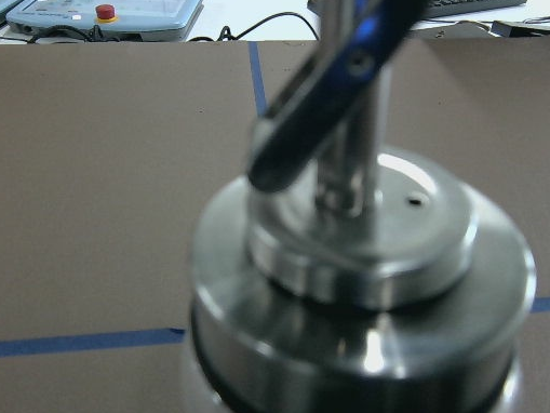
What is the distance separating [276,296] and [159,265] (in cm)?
20.4

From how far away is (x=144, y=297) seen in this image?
29.4 cm

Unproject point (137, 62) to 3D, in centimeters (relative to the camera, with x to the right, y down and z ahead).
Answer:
(-14.6, -15.4, 53.3)

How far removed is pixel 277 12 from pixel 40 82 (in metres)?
0.554

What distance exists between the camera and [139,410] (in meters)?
0.243

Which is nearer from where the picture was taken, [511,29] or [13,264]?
[13,264]

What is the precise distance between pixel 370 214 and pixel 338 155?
0.019m

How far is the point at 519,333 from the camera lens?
282mm

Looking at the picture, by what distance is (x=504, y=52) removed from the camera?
1.921 feet

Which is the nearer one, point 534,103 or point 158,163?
point 158,163

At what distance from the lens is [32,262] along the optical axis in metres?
0.313

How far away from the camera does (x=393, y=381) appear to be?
0.365 ft

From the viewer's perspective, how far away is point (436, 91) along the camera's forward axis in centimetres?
50.5

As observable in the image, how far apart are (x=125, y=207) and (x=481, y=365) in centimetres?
28.6

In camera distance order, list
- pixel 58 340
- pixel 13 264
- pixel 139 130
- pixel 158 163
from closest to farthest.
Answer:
pixel 58 340 → pixel 13 264 → pixel 158 163 → pixel 139 130

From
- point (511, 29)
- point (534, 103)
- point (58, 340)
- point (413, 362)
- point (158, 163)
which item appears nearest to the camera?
point (413, 362)

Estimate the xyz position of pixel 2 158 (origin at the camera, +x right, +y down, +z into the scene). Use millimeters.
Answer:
(-214, -38, 395)

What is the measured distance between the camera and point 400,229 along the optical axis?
12.3 centimetres

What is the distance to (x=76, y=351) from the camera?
266mm

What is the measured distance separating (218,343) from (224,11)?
0.904 m

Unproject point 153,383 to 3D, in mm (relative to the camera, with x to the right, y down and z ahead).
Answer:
(-61, 89, 253)

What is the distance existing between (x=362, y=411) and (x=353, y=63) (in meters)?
0.077

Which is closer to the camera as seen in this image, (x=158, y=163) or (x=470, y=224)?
(x=470, y=224)
